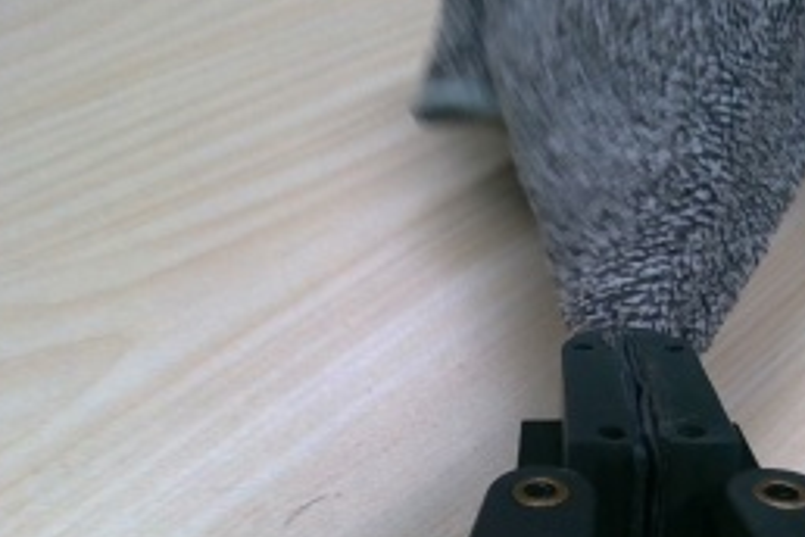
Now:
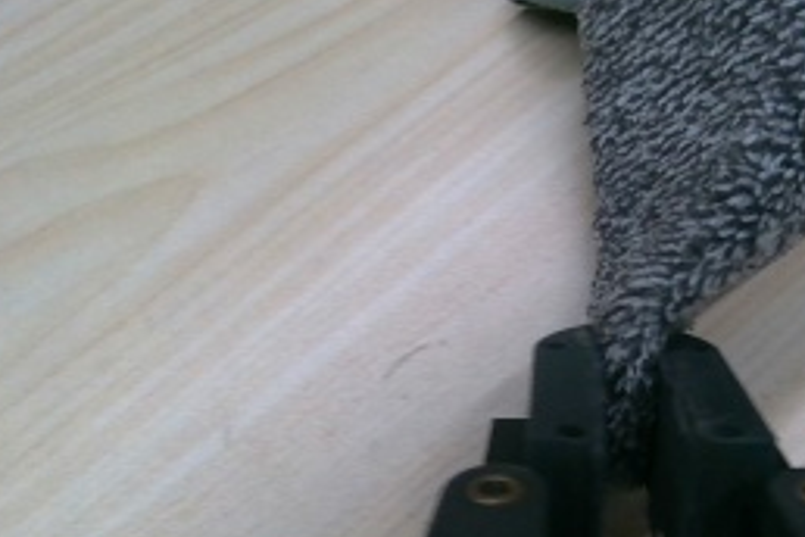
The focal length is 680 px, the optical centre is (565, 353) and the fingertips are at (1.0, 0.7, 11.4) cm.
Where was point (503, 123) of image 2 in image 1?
[405, 306]
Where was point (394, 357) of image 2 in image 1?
[295, 506]
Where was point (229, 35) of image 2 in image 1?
[171, 214]
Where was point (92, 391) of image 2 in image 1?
out of view
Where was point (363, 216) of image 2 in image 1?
[277, 380]
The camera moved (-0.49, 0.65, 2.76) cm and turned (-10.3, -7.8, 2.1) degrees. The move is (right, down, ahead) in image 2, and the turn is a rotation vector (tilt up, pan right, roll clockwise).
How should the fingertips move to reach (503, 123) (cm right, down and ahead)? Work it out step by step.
Same point in image 1: (405, 306)
Lens distortion: small
Corrected for the turn = (405, 306) rotated by (10.3, 7.8, -2.1) degrees = (493, 187)
Parallax in y = 187 − 123 = 64 px
Pixels from centre = 187 − 353 = -166 px
Depth = (focal length × move down − pixels from centre × move ahead) / parallax = (680 × 0.65 − (-166) × 2.76) / 64 = (442 − (-458.16)) / 64 = 900.16 / 64 = 14.1 cm
Right of the camera = (x − centre x) × depth / focal length = (503 − 565) × 14.1 / 680 = -1.3 cm
Down from the camera = (y − centre y) × depth / focal length = (123 − 353) × 14.1 / 680 = -4.8 cm
Offset = (right, down, depth) − fingertips = (-1.3, -4.8, 14.1) − (1.0, 0.7, 11.4) = (-2.3, -5.5, 2.7) cm
Between the fingers? no
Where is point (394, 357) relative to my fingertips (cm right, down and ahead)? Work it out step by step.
Same point in image 1: (295, 506)
Lens distortion: small
Corrected for the turn = (295, 506) rotated by (10.3, 7.8, -2.1) degrees = (406, 385)
Parallax in y = 385 − 357 = 28 px
Pixels from centre = 385 − 353 = 32 px
Depth = (focal length × move down − pixels from centre × move ahead) / parallax = (680 × 0.65 − 32 × 2.76) / 28 = (442 − 88.32) / 28 = 353.68 / 28 = 12.6 cm
Right of the camera = (x − centre x) × depth / focal length = (394 − 565) × 12.6 / 680 = -3.2 cm
Down from the camera = (y − centre y) × depth / focal length = (357 − 353) × 12.6 / 680 = 0.1 cm
Offset = (right, down, depth) − fingertips = (-3.2, 0.1, 12.6) − (1.0, 0.7, 11.4) = (-4.2, -0.6, 1.2) cm
Between the fingers? maybe
